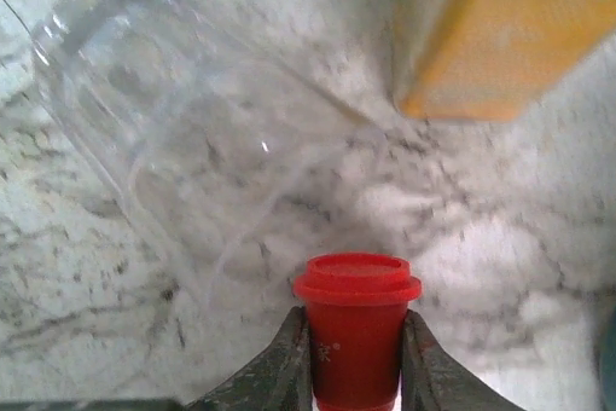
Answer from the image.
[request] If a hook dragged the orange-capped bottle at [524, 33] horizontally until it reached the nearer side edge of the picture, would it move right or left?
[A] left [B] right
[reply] B
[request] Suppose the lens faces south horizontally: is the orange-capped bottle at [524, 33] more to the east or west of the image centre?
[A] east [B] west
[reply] B
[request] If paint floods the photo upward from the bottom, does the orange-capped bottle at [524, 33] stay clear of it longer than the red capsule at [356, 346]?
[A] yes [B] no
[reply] A
